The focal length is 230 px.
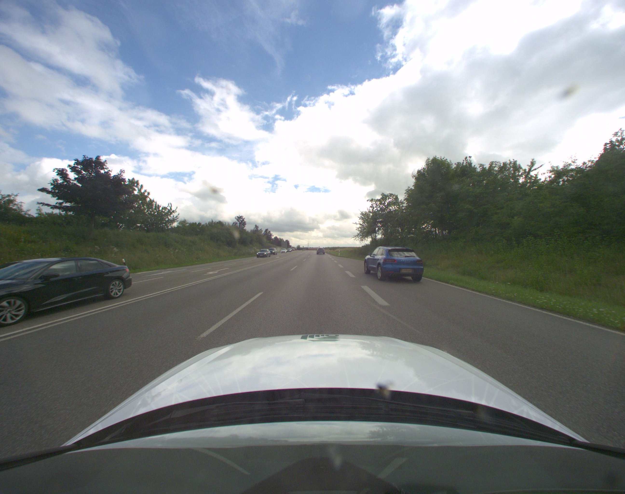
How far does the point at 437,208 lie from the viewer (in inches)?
887

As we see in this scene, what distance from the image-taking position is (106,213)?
21.5 m

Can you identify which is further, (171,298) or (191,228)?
(191,228)

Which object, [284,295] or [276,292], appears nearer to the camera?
[284,295]

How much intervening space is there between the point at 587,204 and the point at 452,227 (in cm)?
1134

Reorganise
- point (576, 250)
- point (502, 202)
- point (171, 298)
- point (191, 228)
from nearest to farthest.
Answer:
point (171, 298) < point (576, 250) < point (502, 202) < point (191, 228)

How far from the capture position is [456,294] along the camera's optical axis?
7573 mm

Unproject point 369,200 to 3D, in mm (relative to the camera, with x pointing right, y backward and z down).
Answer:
(8421, -37406, -7154)

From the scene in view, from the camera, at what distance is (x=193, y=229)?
155ft

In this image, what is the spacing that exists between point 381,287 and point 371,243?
1249 inches

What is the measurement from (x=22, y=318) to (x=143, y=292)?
3.34 metres

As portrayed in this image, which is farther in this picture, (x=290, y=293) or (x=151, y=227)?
(x=151, y=227)

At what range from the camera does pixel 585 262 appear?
10.4m

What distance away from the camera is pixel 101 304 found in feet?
22.3

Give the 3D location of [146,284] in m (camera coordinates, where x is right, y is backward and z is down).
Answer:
(-7.85, -10.75, 1.77)

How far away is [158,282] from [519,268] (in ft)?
60.3

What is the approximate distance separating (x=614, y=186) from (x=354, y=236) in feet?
111

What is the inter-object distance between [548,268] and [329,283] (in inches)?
407

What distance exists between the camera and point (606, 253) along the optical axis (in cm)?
1005

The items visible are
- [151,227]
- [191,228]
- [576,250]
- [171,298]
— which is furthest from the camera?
[191,228]

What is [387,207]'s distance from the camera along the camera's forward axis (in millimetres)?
35264

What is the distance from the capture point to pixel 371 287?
28.5 ft

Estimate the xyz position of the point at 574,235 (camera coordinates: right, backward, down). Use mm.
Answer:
(13234, -12037, -506)
